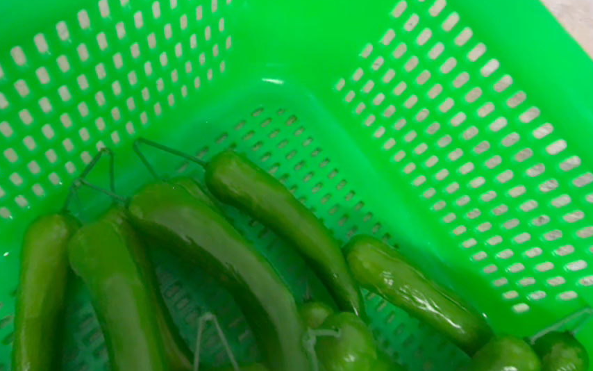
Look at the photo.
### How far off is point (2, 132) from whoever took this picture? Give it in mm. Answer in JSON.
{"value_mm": 148}

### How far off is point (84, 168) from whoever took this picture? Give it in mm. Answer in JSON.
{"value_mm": 185}

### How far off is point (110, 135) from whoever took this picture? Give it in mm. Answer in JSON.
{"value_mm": 186}

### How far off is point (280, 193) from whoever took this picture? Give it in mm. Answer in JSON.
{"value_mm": 195}

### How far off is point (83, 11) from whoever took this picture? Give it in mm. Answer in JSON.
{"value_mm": 141}

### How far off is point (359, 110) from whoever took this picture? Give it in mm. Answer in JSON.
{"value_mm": 225}

